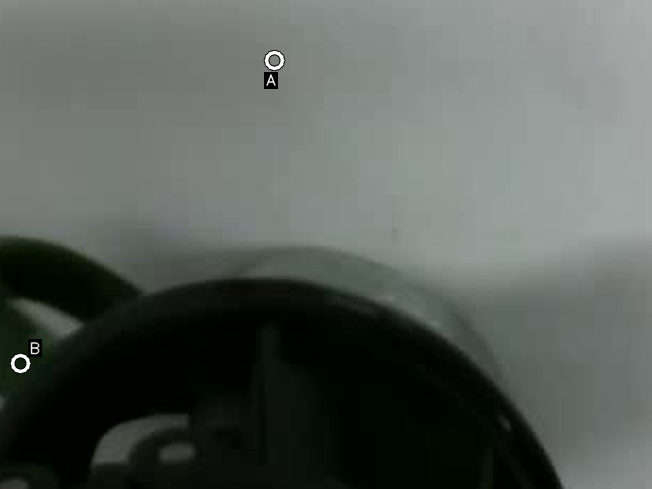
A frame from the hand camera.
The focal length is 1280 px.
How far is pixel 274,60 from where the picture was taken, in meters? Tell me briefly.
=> 0.249 metres, roughly.
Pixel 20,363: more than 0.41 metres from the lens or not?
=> no
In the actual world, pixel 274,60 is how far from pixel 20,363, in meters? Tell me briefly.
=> About 0.082 metres apart.
